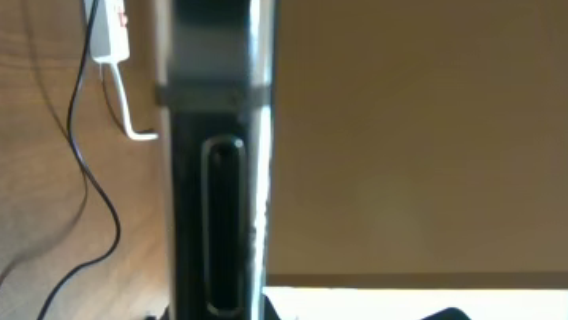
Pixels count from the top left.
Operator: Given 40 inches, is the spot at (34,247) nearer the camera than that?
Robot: yes
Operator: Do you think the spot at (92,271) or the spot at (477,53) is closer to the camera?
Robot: the spot at (92,271)
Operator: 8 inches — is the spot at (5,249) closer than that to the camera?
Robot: no
